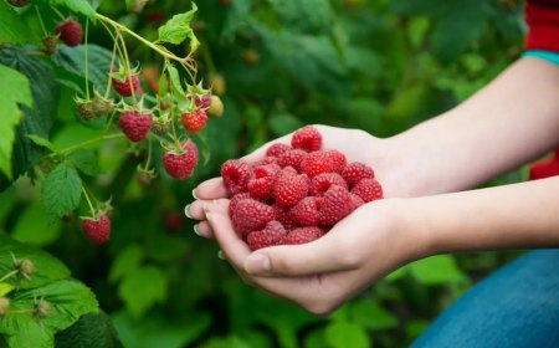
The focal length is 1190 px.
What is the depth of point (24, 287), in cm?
67.0
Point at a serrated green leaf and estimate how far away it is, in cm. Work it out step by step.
Location: (61, 190)
Opposite edges: (56, 216), (67, 164)
Apparent size = sqrt((67 - 56)^2 + (216 - 164)^2) = 53 px
Real size ≈ 3.0 cm
Distance from the camera = focal length * real size / apparent size = 1190 * 3.0 / 53 = 67.4 cm
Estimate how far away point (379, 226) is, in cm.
68.7
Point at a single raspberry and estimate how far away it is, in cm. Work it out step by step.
Location: (251, 215)
Opposite edges: (232, 221), (272, 209)
Apparent size = sqrt((272 - 232)^2 + (221 - 209)^2) = 42 px
Real size ≈ 2.6 cm
Distance from the camera = focal length * real size / apparent size = 1190 * 2.6 / 42 = 73.7 cm
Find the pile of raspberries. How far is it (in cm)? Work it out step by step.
Location: (296, 192)
Opposite edges: (229, 206), (373, 173)
Apparent size = sqrt((373 - 229)^2 + (206 - 173)^2) = 148 px
Real size ≈ 9.5 cm
Distance from the camera = focal length * real size / apparent size = 1190 * 9.5 / 148 = 76.4 cm
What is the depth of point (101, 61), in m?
0.749
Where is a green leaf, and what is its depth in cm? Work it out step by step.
Location: (60, 303)
Opposite edges: (10, 306), (96, 301)
Apparent size = sqrt((96 - 10)^2 + (306 - 301)^2) = 86 px
Real size ≈ 4.9 cm
Distance from the camera = focal length * real size / apparent size = 1190 * 4.9 / 86 = 67.8 cm
